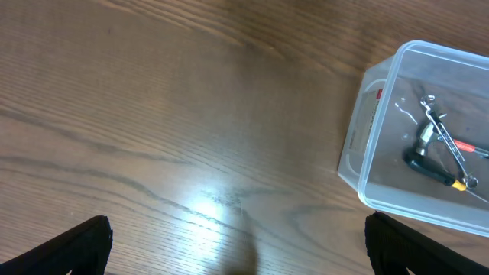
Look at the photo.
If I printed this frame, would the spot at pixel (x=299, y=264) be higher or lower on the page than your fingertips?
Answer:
lower
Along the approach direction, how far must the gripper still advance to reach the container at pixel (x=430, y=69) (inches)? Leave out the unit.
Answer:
10.0
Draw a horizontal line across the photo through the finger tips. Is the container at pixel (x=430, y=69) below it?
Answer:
no
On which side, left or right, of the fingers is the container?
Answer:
right
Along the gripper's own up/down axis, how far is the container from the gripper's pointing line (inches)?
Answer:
up: 0.5
